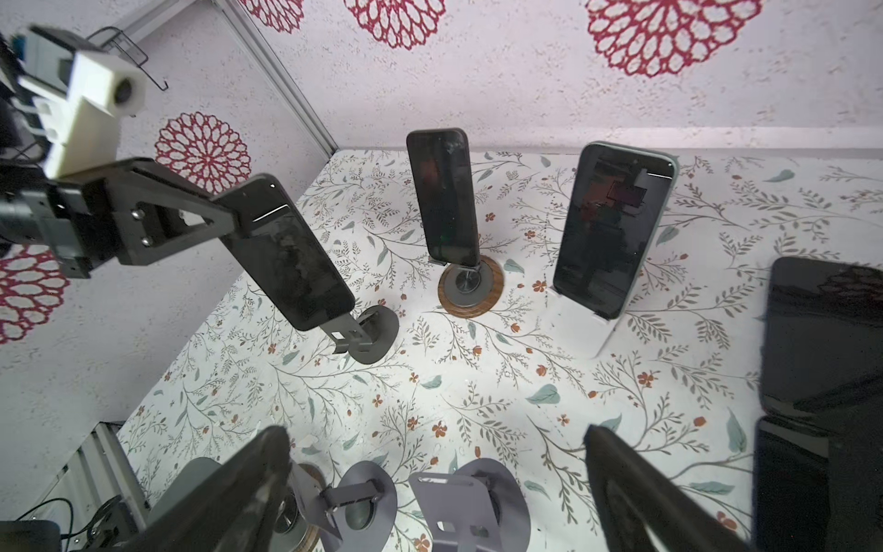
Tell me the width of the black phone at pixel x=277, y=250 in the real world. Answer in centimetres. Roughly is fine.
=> about 7 centimetres
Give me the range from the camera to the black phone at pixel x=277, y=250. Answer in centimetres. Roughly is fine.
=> about 28 centimetres
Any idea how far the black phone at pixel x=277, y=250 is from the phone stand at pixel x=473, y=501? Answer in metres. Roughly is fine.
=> about 0.25 metres
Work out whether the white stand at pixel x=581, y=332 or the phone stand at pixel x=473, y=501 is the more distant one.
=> the white stand
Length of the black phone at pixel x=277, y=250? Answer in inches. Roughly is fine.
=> about 6 inches
